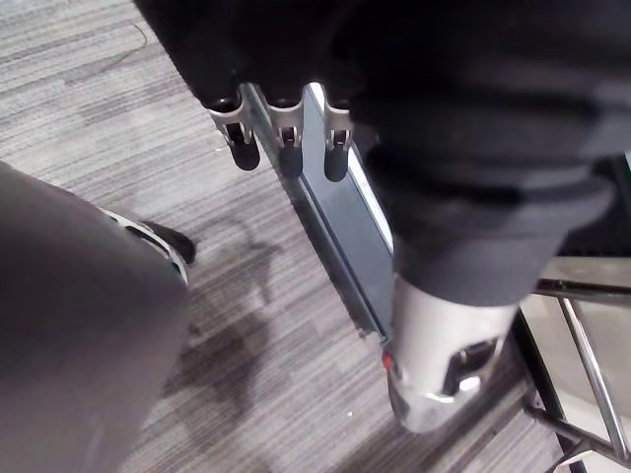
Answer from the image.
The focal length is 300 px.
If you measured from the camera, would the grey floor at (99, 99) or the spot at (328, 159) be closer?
The spot at (328, 159).
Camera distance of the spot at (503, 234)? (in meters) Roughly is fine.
0.06 m.
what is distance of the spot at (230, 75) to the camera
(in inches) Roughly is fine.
3 in.
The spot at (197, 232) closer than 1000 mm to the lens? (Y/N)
Y.
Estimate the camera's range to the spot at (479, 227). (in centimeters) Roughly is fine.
6 cm.
